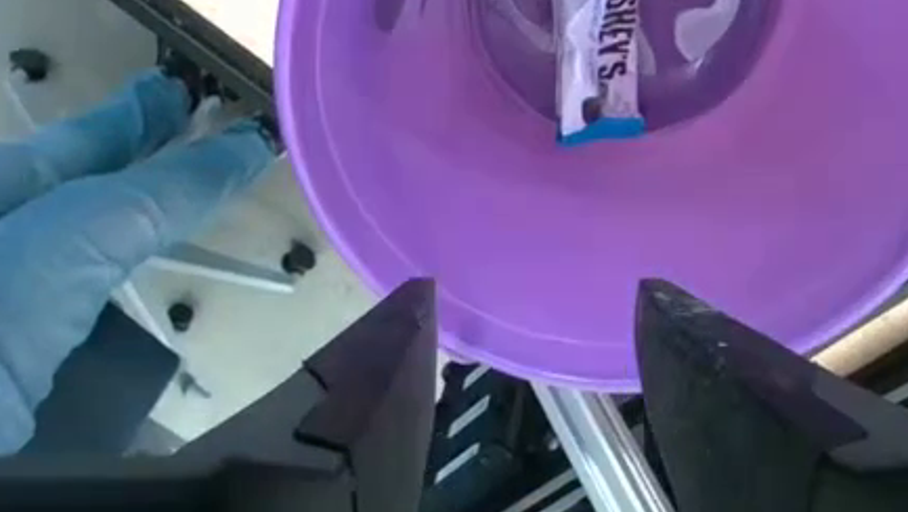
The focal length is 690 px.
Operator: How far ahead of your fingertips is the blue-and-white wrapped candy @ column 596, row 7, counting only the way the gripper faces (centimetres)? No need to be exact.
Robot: approximately 13 centimetres
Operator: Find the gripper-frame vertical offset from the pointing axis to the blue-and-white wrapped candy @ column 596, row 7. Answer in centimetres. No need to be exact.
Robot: up 4 centimetres
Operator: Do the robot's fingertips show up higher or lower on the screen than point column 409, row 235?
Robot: lower
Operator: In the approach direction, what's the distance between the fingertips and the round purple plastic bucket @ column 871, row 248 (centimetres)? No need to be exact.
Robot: approximately 4 centimetres
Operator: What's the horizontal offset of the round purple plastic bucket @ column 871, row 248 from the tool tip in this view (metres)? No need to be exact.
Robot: right 0.08 metres
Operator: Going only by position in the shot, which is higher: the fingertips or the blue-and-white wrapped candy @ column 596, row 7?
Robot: the blue-and-white wrapped candy @ column 596, row 7
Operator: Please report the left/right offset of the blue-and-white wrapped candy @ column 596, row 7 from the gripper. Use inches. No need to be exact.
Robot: right 1 inch
